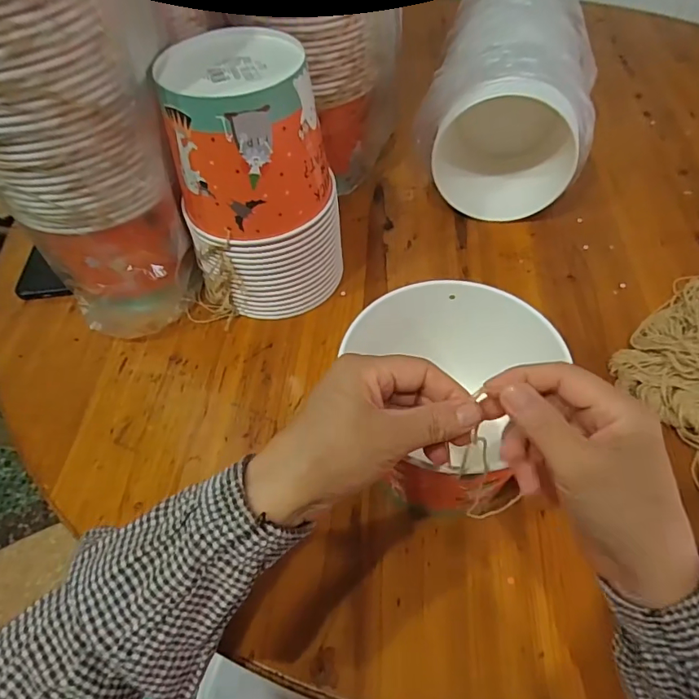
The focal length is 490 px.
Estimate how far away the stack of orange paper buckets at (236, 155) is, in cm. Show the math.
Edges: (221, 29), (287, 318)
True span ≈ 31.0 cm
Span in pixels = √((287 − 221)² + (318 − 29)²) = 296 px
Depth = focal length × true span / span in pixels = 490 × 31.0 / 296 = 51.3 cm
